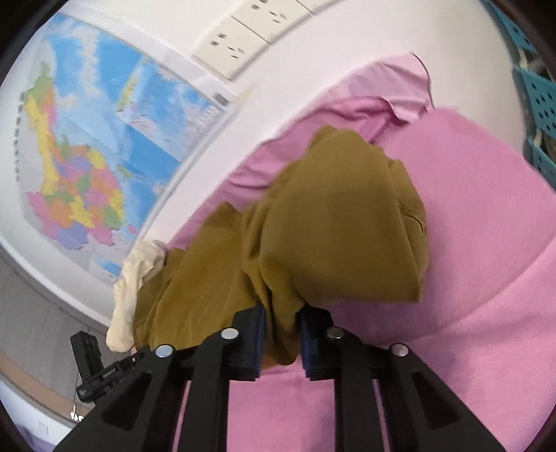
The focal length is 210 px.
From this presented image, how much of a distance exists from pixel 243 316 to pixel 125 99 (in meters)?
0.391

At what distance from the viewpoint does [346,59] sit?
0.217 m

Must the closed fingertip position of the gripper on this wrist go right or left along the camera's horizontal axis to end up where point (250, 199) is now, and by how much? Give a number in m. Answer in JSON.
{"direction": "left", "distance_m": 0.048}

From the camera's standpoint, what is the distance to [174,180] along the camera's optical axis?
36.3 centimetres

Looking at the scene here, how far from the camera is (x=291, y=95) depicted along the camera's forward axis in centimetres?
26.5

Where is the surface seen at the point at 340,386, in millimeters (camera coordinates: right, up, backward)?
(19, -45, -52)

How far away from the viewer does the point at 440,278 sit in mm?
97

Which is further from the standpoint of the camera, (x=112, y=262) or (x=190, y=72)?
(x=112, y=262)

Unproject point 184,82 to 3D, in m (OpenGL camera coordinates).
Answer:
(-0.141, 0.234, -0.239)

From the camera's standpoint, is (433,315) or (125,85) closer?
(433,315)

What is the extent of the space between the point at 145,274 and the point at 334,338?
1.392ft

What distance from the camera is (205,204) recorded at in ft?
1.272

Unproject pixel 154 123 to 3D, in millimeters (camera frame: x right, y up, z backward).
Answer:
(-206, 192, -281)

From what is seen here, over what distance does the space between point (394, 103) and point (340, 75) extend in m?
0.086

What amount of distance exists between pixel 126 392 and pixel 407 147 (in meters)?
0.257

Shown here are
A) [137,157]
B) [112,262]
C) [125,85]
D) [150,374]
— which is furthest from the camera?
[112,262]

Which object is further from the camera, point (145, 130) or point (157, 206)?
point (157, 206)

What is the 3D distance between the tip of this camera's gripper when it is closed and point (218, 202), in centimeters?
28.8

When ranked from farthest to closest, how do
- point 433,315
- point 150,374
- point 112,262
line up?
point 112,262 → point 433,315 → point 150,374

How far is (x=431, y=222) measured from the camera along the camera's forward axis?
0.120 metres

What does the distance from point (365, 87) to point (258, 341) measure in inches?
12.59

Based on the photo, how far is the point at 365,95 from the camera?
232 millimetres

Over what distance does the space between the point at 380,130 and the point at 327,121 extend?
3.01 inches

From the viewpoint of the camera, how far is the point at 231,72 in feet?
0.777

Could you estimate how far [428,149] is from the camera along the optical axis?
0.147 m

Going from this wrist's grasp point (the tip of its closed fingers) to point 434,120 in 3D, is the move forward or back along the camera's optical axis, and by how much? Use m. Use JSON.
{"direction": "forward", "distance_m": 0.022}

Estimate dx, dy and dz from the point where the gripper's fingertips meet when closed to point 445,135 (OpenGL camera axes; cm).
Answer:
(15.4, 13.1, -0.7)
